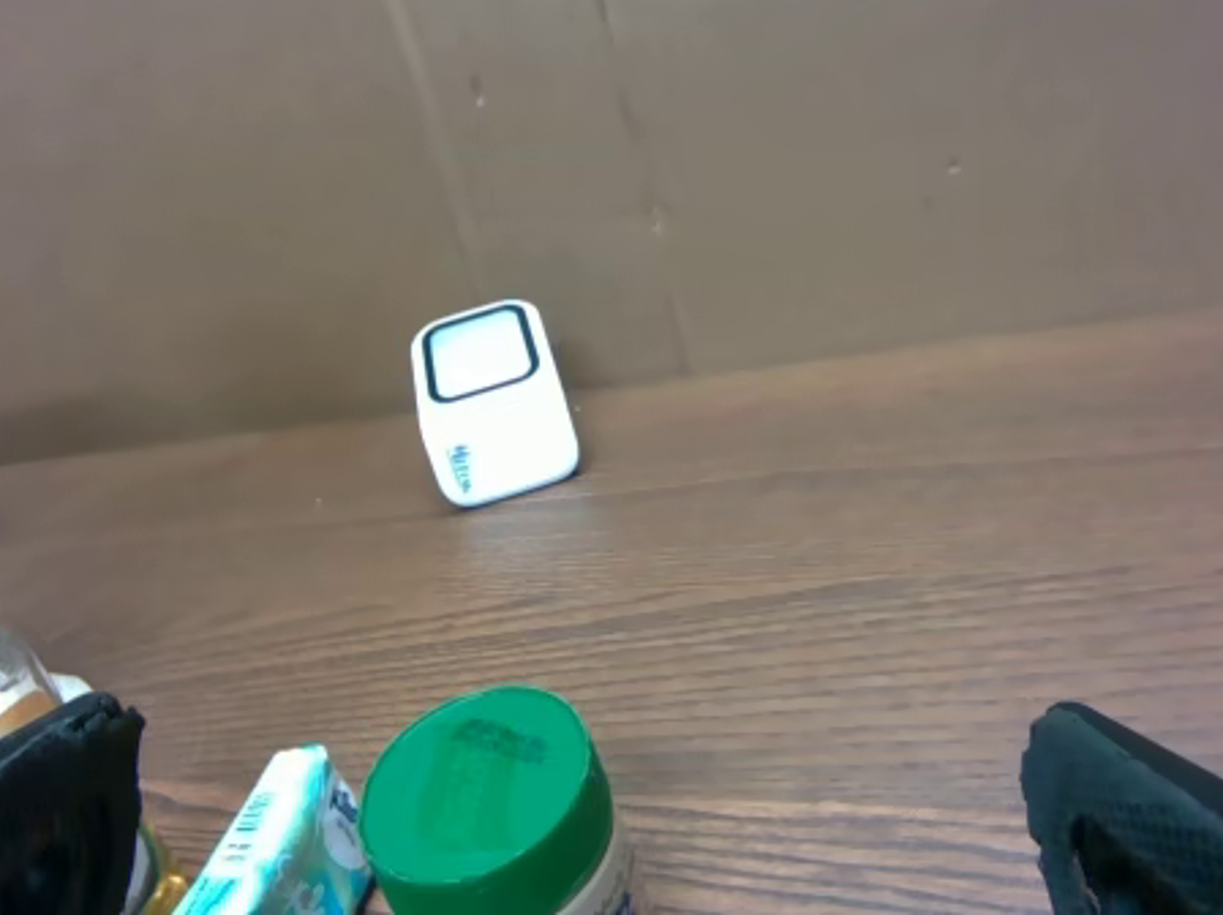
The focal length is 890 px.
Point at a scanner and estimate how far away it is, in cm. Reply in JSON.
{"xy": [494, 404], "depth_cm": 53.7}
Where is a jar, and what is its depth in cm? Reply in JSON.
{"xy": [491, 801], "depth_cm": 22.8}
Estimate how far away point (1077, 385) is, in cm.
50.6
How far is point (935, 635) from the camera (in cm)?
35.7
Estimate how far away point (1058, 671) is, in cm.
32.5
